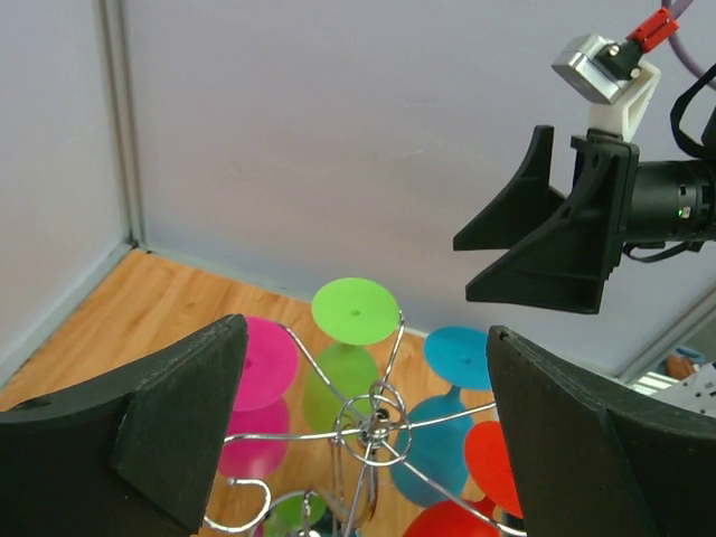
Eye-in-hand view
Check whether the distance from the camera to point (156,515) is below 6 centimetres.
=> No
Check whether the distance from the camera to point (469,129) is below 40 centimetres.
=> No
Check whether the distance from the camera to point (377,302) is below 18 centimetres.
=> No
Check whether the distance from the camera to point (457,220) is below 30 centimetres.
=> No
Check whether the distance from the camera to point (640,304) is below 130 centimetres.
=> Yes
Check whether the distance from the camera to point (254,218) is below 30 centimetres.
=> No
